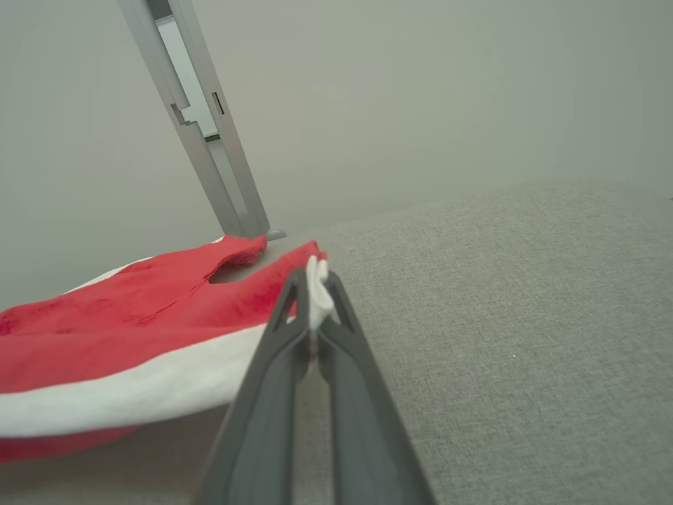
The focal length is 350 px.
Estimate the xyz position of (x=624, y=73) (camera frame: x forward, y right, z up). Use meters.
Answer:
(0.611, 0.487, 0.302)

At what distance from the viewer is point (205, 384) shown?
0.10 m

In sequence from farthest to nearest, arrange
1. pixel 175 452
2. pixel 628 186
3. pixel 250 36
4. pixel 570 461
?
pixel 250 36
pixel 628 186
pixel 175 452
pixel 570 461

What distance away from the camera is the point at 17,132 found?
53.2cm

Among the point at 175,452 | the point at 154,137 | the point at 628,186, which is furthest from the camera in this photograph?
the point at 154,137

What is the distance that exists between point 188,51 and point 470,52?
0.44 metres

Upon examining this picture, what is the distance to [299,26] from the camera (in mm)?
508

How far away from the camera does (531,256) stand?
270 millimetres

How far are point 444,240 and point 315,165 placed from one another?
14.66 inches

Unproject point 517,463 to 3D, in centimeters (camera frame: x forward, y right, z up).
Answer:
(15.6, 7.8, -9.2)

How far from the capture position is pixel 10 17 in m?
0.45

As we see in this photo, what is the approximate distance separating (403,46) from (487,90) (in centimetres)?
16.4

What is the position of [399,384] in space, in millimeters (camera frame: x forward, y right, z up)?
(196, 35, -73)

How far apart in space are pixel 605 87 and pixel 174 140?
0.74 metres

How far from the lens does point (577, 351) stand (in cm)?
19.7

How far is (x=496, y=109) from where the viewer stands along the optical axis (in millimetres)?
615

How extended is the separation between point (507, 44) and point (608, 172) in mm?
344

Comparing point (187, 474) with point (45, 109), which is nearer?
point (187, 474)

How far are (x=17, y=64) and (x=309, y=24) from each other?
467 mm

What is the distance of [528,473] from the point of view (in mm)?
153

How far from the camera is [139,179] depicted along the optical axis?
0.60 metres

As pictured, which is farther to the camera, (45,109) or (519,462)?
(45,109)

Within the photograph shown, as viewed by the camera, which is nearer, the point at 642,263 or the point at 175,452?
the point at 175,452
